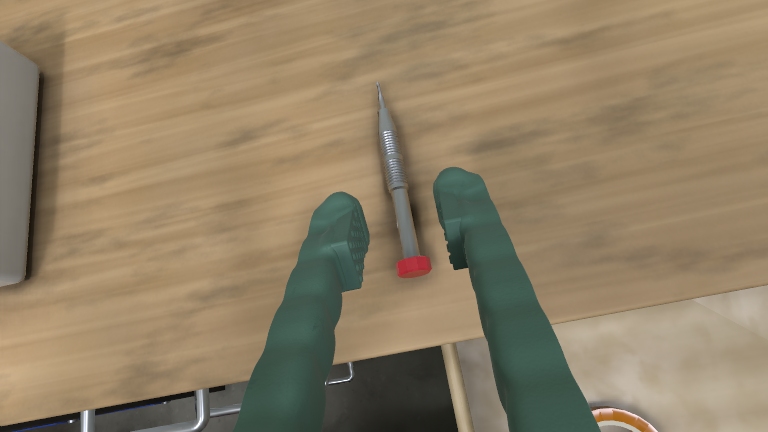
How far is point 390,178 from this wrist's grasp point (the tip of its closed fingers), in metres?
0.059

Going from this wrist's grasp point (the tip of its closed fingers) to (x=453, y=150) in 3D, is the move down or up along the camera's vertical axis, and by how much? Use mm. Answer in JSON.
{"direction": "up", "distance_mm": 34}

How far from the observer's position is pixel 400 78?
0.257m

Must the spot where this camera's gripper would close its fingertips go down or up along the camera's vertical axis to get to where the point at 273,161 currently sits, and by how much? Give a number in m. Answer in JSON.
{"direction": "up", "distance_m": 0.030}

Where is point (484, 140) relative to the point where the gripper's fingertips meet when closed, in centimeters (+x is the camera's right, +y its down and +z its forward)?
(4.7, -3.9, 6.5)

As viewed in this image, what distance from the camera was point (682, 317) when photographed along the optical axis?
33.7 cm

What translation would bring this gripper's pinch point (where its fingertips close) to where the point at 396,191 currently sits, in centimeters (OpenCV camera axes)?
(0.0, -1.1, 5.4)

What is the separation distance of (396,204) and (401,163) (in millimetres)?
23

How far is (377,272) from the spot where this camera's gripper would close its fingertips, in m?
0.064

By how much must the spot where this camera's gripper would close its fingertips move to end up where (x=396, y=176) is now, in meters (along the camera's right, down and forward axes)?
(0.000, -0.019, 0.056)

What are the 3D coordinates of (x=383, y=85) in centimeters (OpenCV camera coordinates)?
(0.0, -7.5, 25.8)

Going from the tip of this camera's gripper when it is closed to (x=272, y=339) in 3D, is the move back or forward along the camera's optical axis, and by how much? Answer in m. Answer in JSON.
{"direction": "back", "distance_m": 0.070}

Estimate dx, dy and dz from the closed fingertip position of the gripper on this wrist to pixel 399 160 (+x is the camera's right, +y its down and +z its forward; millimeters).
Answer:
(2, -28, 60)

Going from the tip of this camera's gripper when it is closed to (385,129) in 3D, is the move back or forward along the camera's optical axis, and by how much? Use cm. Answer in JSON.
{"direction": "forward", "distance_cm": 6.5}

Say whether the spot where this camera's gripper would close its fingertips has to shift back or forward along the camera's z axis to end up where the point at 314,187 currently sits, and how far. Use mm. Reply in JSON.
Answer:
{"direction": "forward", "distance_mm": 74}

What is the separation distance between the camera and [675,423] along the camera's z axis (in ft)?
1.047

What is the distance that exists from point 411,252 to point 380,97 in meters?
0.091

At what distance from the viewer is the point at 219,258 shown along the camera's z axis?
0.807ft

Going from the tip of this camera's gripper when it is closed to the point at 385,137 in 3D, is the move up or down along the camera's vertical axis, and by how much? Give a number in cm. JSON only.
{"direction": "up", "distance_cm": 4.0}
